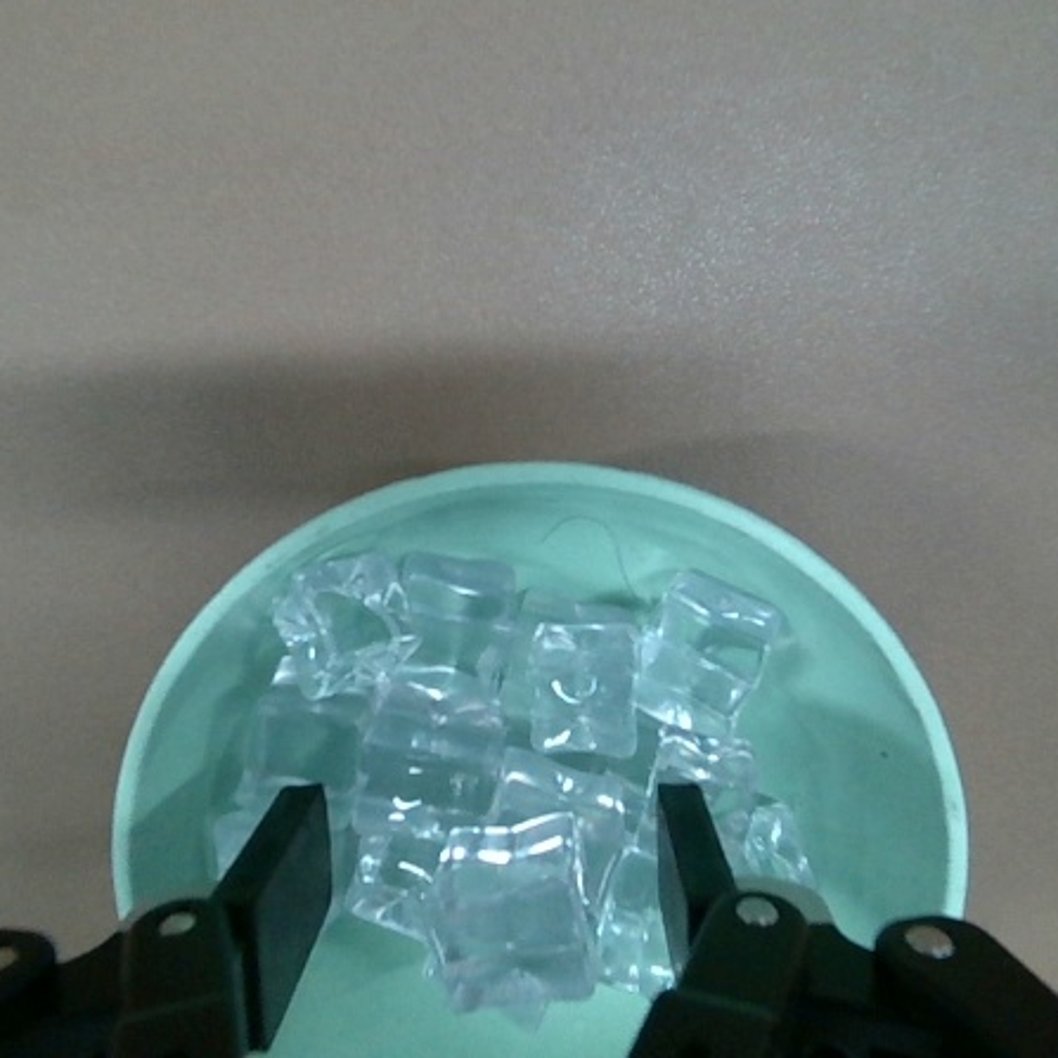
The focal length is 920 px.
If this image were displayed normally, would the ice cube @ (711, 637) show up on the right or left half?
Answer:
right
The green bowl @ (841, 720) would linger in the frame longest under a pan in which direction, right or left?
Answer:
right
